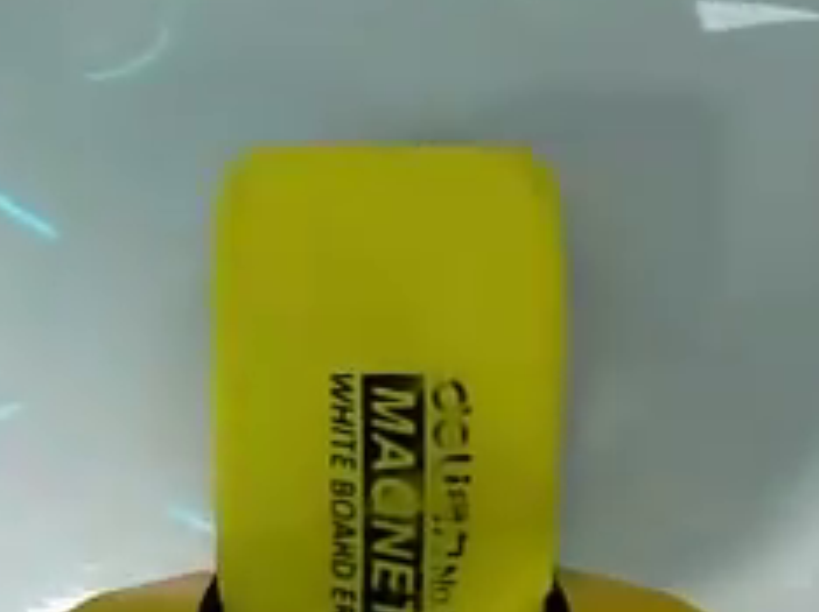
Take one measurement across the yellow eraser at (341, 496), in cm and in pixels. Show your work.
True span ≈ 4.2 cm
Edges: (218, 496), (554, 496)
Span in the image = 554 - 218 = 336 px
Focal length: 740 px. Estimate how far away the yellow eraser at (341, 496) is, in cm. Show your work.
Distance from the camera = focal length * true span / span in the image = 740 * 4.2 / 336 = 9.2 cm
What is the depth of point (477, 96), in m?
0.133
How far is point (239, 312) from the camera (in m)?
0.090
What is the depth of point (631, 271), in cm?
12.7
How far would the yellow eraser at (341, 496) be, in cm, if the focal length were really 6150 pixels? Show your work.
Distance from the camera = focal length * true span / span in the image = 6150 * 4.2 / 336 = 76.9 cm
